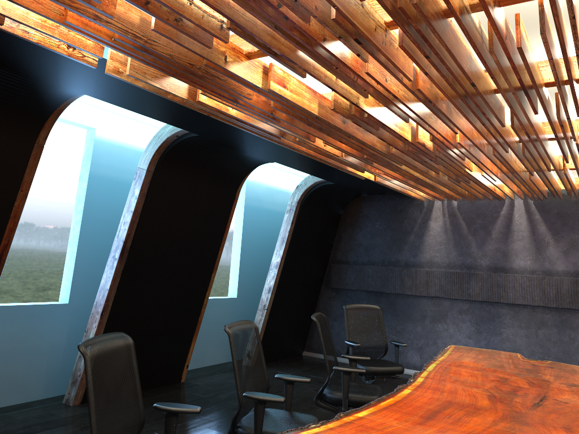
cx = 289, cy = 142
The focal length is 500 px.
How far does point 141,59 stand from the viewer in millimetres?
3218

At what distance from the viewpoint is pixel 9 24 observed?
2.93 meters

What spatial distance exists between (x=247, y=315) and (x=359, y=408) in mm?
6106

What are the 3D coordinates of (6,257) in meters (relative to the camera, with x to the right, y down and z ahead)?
(-2.65, 1.07, 4.64)

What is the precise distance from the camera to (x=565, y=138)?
4346 millimetres

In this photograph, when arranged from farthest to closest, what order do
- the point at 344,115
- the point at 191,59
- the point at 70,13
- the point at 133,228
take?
the point at 133,228 → the point at 344,115 → the point at 191,59 → the point at 70,13

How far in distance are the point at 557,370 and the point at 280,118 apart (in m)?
3.76

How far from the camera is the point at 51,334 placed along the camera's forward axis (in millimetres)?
5868

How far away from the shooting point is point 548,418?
3215 millimetres

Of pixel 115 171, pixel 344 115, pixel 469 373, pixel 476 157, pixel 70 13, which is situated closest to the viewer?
pixel 70 13

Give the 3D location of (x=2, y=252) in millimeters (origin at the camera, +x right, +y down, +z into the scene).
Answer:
(-2659, 1017, 4596)

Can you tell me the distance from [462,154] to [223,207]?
10.9ft

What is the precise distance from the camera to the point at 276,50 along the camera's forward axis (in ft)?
9.61

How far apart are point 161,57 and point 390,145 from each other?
264 centimetres

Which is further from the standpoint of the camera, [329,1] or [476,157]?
[476,157]

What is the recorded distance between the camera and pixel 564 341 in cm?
733

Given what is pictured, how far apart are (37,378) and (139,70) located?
427cm

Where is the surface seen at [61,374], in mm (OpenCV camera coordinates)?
(-2725, 2783, 5938)

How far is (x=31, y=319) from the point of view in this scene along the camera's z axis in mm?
5684

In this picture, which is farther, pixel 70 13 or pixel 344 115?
pixel 344 115

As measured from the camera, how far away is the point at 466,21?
2.56 m

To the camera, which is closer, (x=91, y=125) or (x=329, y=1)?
(x=329, y=1)

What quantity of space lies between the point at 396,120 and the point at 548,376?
2775mm
